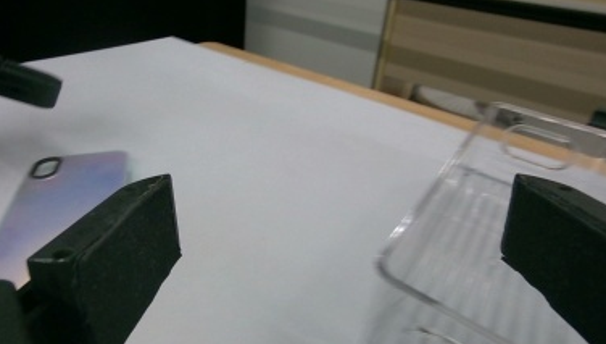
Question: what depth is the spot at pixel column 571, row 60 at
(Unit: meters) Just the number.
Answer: 1.151

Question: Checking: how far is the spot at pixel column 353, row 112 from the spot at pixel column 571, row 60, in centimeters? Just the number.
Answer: 113.5

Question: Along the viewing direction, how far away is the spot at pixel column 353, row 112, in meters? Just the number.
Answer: 0.451

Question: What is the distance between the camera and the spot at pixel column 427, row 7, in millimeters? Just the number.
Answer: 1331

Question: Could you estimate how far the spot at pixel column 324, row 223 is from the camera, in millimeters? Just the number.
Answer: 268

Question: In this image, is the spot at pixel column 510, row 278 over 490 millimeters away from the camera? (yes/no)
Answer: no

